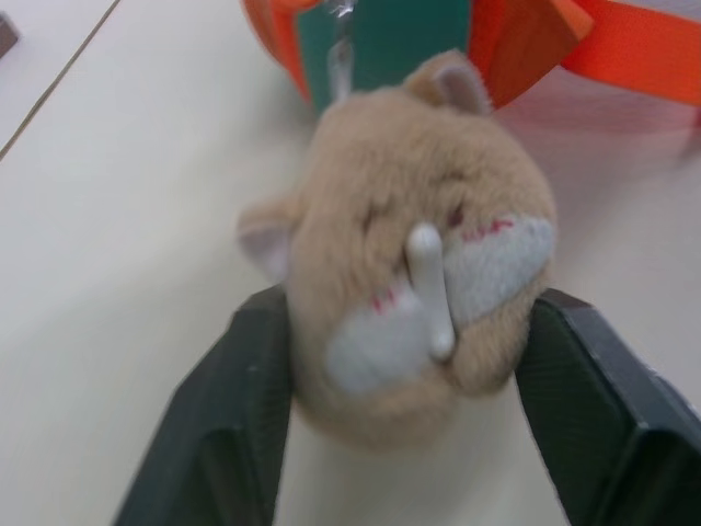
What depth would a depth sensor at the camera report for the surface at <479, 184>?
Approx. 0.083 metres
Distance of the surface at <333, 292> relative to the surface at <423, 324>?
Approx. 0.017 metres
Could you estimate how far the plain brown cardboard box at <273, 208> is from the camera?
No plain brown cardboard box visible
Give the pixel coordinates of the small tan plush bear.
<410, 256>
